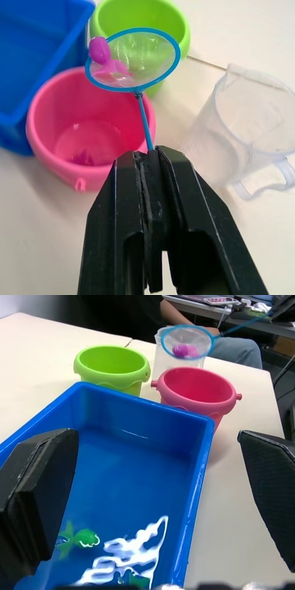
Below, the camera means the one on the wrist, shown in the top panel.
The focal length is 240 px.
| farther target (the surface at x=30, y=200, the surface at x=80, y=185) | The surface at x=30, y=200 |
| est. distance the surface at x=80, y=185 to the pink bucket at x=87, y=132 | 9 centimetres |
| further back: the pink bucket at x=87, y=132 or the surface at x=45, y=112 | The pink bucket at x=87, y=132 |
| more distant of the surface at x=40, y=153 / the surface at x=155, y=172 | The surface at x=40, y=153 |
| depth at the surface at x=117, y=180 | 7 centimetres |
